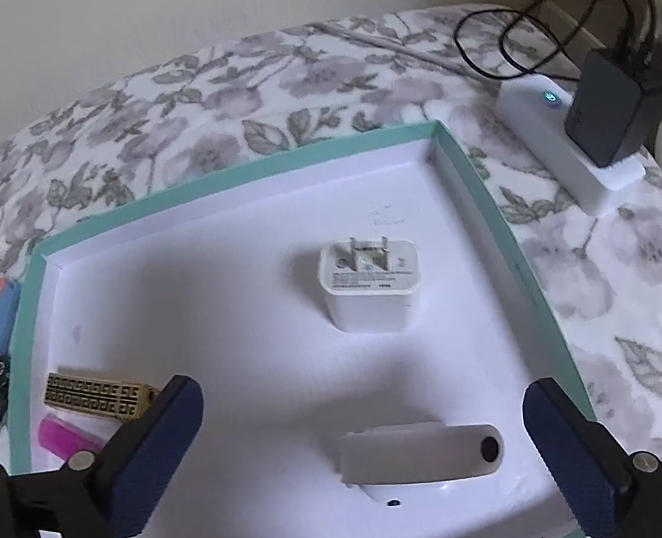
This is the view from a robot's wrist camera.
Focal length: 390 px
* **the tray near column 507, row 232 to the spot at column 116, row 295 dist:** 22.8 centimeters
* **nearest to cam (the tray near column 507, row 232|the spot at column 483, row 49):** the tray near column 507, row 232
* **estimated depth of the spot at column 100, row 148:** 30.9 centimeters
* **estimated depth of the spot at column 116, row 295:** 21.8 centimeters
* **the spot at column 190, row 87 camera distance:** 33.1 centimeters
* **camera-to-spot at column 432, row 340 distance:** 17.8 centimeters
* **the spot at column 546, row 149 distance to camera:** 21.6 centimeters
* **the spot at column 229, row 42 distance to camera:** 37.0 centimeters
